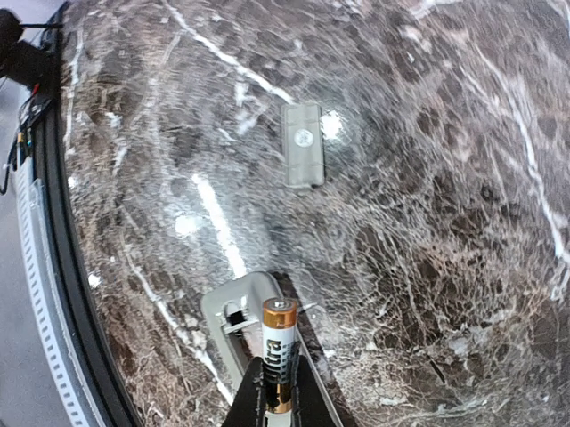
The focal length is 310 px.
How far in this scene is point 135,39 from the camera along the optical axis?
0.27m

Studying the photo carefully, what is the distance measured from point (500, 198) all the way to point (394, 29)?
5.25 inches

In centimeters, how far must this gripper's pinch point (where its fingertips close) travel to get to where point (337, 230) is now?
9.6

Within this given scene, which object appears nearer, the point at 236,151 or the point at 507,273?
the point at 507,273

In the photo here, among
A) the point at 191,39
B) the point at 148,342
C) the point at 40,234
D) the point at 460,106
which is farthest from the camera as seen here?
the point at 40,234

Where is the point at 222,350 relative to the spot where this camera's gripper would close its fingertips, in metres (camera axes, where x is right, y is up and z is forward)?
(-0.032, -0.028, 0.070)

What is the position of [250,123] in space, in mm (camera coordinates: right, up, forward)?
(-18, 62, 202)

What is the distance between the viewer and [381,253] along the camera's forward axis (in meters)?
0.16

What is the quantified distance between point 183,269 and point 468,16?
0.28m

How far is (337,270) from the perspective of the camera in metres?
0.17

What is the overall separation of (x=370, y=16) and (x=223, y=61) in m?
0.12

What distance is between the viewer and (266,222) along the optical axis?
187 mm

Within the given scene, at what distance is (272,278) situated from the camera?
16.9 centimetres

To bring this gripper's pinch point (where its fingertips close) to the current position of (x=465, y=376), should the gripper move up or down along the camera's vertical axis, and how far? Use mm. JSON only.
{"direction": "down", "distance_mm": 40}

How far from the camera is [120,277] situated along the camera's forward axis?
0.22 meters

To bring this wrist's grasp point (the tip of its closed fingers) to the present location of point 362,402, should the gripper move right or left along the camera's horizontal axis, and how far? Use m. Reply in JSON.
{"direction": "right", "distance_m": 0.050}

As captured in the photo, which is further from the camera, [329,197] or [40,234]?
[40,234]

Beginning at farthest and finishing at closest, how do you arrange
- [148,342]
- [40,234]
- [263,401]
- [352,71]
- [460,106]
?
1. [40,234]
2. [148,342]
3. [352,71]
4. [460,106]
5. [263,401]

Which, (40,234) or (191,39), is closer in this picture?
(191,39)

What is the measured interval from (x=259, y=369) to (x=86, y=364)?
248mm

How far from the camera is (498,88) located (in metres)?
0.15

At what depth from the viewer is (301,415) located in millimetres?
61

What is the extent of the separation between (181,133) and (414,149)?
0.17 metres

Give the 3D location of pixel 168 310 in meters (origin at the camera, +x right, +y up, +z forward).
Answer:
(-0.077, -0.069, 0.203)

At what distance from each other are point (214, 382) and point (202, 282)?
0.232 feet

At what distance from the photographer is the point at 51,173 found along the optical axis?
0.29m

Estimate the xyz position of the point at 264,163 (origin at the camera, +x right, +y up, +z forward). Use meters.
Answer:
(-0.007, 0.033, 0.194)
